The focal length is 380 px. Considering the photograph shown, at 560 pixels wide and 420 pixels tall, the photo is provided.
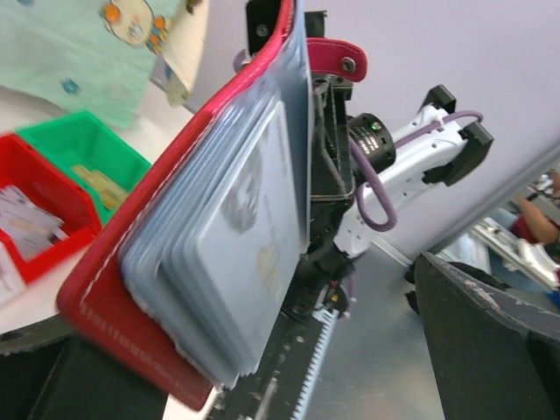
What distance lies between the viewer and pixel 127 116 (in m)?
0.661

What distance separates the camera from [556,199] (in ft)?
3.080

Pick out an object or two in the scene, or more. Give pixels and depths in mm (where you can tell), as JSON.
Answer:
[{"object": "clear sleeves", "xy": [194, 288]}, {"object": "credit cards", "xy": [244, 229], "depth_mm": 94}]

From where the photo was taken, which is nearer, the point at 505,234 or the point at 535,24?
the point at 535,24

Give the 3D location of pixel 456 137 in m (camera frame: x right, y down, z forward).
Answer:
(0.197, -0.081, 0.407)

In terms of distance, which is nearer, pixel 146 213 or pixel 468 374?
pixel 146 213

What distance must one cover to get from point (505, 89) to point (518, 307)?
0.786m

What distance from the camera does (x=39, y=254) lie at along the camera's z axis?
48.2 centimetres

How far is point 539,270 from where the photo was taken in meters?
1.329

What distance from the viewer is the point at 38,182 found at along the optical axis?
54.7 cm

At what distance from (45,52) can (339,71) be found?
21.15 inches

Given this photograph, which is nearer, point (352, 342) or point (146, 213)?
point (146, 213)

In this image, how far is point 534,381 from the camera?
6.4cm

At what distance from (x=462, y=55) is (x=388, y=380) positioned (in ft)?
2.100

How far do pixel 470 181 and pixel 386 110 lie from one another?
0.252 metres

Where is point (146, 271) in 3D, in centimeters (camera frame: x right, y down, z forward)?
(-2.4, 1.1, 7.0)

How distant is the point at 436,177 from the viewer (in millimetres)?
493

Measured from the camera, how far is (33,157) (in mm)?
526
